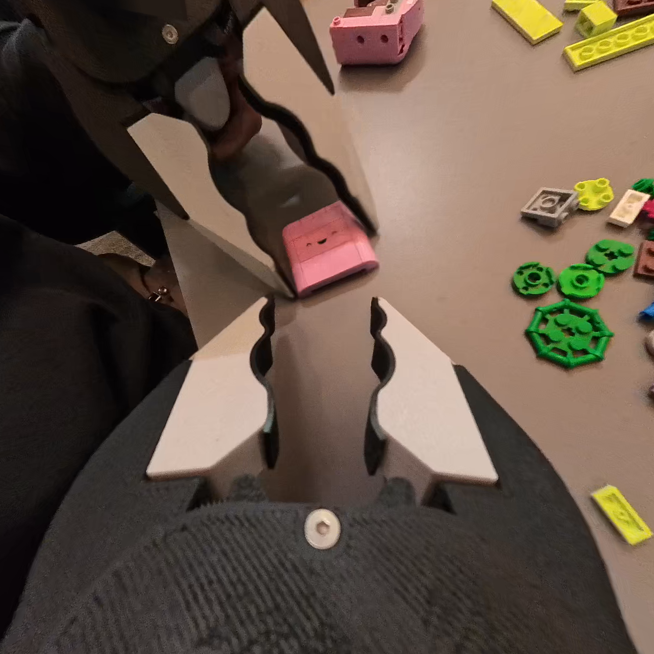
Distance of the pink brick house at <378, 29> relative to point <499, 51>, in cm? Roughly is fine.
about 7 cm
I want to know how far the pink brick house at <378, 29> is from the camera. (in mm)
about 178 mm
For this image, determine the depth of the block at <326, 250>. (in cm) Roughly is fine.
about 16 cm
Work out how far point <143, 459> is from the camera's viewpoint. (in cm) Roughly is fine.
about 6 cm
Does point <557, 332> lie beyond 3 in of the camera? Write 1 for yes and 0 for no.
1
